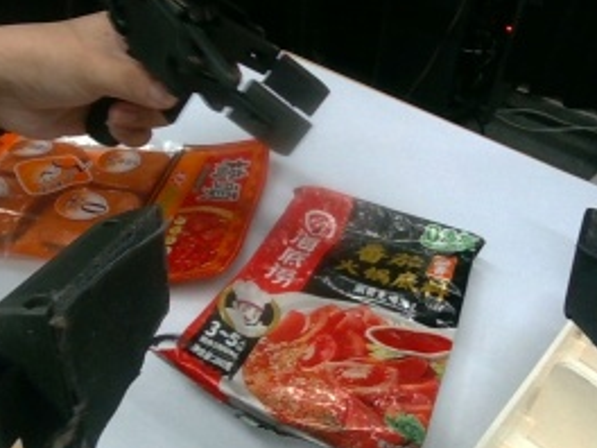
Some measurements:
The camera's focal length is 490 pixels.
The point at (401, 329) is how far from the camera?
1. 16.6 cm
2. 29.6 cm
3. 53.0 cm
2
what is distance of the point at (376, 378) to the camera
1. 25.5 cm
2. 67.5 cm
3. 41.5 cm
1
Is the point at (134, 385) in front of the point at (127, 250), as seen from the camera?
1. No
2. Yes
1
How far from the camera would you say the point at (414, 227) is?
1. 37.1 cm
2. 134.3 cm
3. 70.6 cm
1
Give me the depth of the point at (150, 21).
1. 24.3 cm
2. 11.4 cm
1
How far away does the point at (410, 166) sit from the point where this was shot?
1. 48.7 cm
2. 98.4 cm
1
